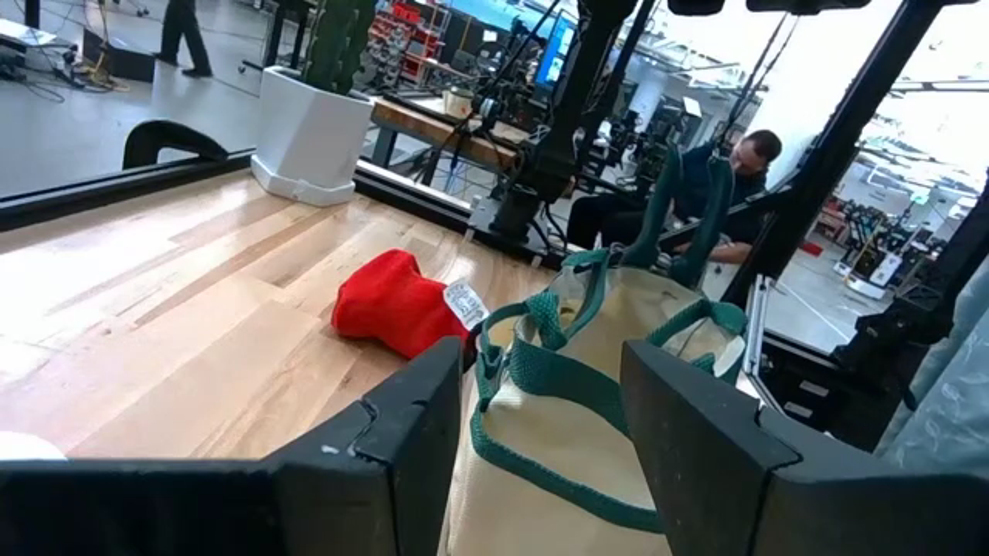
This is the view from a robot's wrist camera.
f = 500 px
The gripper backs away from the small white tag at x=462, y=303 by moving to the right.
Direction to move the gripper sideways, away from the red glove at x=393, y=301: right.
